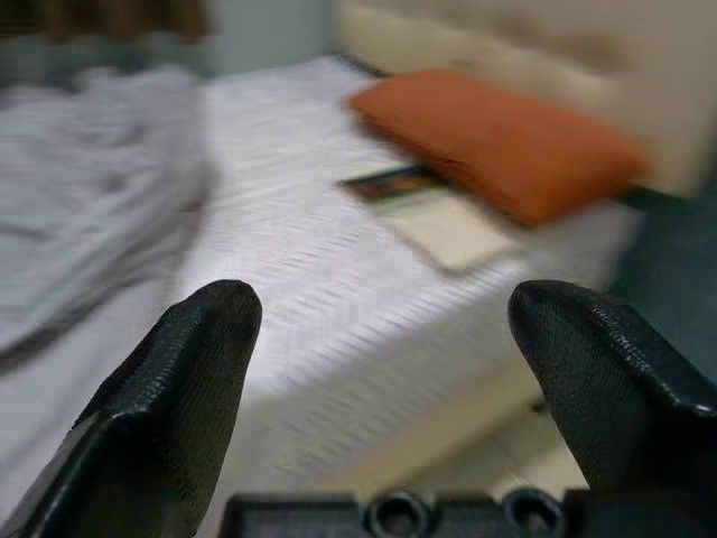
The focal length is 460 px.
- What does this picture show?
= A blurry view past two black gripper fingers of a bed with a pale cover, a pillow, a flat book-like item and a rumpled blanket.
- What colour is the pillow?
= The pillow is orange.
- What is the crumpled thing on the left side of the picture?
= A grey blanket or sheet
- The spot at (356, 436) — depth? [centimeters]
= 55.7
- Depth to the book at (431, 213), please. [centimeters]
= 66.7
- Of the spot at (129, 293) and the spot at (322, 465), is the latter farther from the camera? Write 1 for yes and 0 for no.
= 1
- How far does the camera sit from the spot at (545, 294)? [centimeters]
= 9.1
